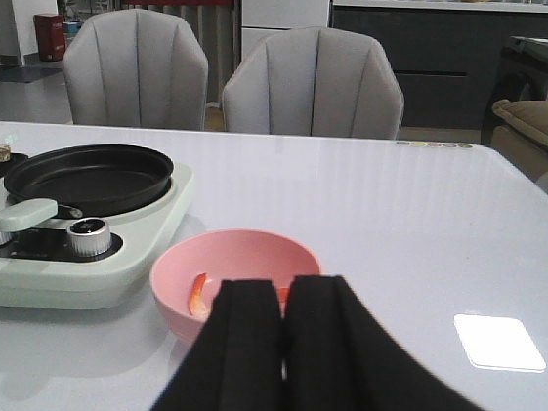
- Pixel 151,222 to pixel 197,315, how far in centimeters?
= 10.3
- What depth would a depth sensor at the camera report for pixel 466,186 in centimeters?
= 70.5
- Report the depth value at pixel 197,315. Give it in centimeters.
= 39.4
- What's the camera depth reading for pixel 151,222 in centimeters?
= 44.5
- is pixel 459,367 closer than 30 cm to the camera
Reply YES or NO.
= NO.
